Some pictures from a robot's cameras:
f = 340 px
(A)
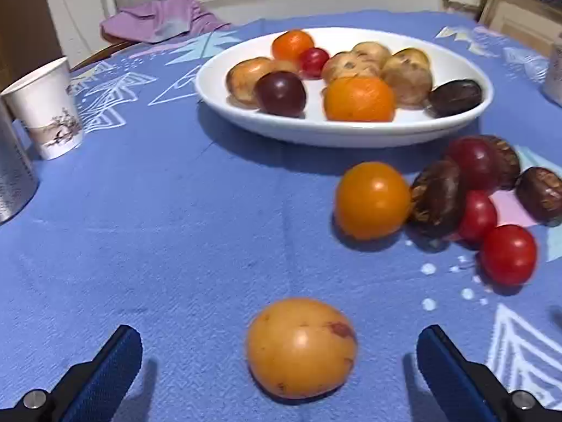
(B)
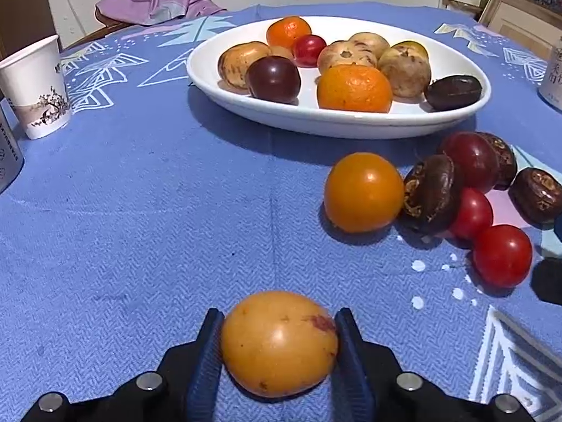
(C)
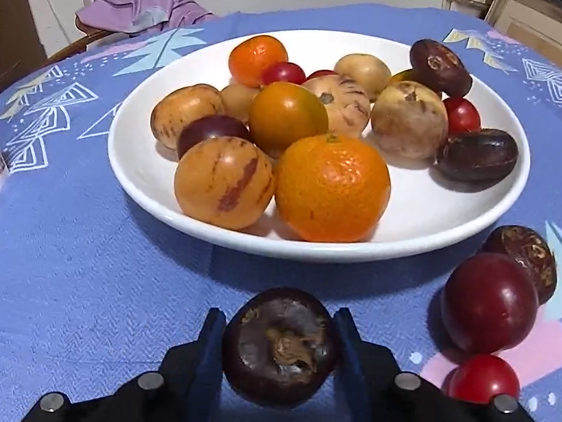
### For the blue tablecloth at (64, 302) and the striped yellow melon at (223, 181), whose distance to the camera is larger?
Looks like the blue tablecloth.

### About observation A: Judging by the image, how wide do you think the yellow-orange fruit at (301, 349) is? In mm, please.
39 millimetres wide.

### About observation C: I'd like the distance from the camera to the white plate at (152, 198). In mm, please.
Around 131 millimetres.

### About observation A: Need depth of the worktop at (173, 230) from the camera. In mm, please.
Approximately 186 millimetres.

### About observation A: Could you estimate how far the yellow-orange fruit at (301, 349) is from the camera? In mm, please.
It's about 104 millimetres away.

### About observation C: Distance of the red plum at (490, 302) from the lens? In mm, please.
About 96 millimetres.

